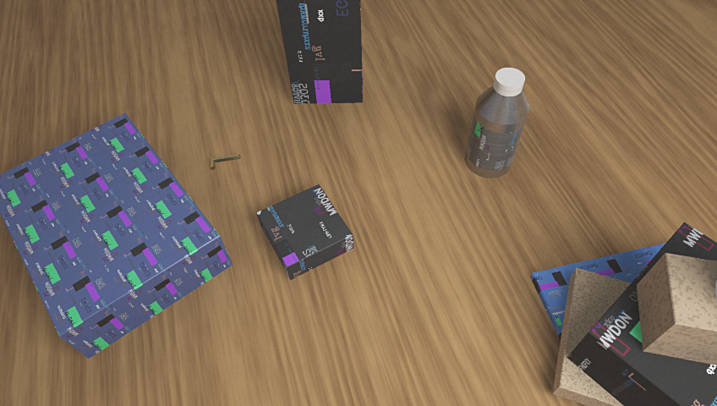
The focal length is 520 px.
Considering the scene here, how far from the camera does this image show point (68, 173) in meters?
0.576

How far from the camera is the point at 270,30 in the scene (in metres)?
0.814

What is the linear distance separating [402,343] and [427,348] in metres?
0.025

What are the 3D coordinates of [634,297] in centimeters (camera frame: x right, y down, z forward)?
(23.0, 7.9, 43.8)

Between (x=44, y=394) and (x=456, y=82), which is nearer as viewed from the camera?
(x=44, y=394)

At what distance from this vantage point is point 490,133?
22.57 inches

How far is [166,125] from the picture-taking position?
699mm

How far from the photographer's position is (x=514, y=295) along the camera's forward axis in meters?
0.542

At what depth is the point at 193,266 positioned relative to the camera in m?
0.527

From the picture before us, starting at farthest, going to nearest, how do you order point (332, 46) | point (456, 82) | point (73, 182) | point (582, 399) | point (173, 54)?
point (173, 54) → point (456, 82) → point (332, 46) → point (73, 182) → point (582, 399)

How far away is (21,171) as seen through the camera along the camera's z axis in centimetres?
58.0

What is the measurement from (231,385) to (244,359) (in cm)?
2.7

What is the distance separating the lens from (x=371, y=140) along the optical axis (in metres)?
0.673

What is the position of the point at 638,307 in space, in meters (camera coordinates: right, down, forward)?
(0.231, 0.086, 0.431)

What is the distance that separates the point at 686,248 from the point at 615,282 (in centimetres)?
7.4

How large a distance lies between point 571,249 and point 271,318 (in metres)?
0.330

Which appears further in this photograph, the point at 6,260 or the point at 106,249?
the point at 6,260
